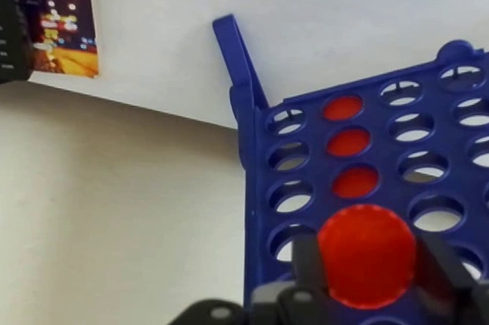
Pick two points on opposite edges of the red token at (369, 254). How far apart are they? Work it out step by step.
Physical span: about 3.0 cm
Edge pixels: (358, 205), (381, 307)
Apparent span = sqrt((381 - 358)^2 + (307 - 205)^2) = 105 px
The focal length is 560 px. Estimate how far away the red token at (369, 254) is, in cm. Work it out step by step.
Distance from the camera = focal length * physical span / apparent span = 560 * 3.0 / 105 = 16.0 cm
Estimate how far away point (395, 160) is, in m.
0.28
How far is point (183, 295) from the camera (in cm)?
37.7
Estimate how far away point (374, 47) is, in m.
0.37
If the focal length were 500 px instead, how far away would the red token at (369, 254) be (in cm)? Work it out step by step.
Distance from the camera = focal length * physical span / apparent span = 500 * 3.0 / 105 = 14.3 cm
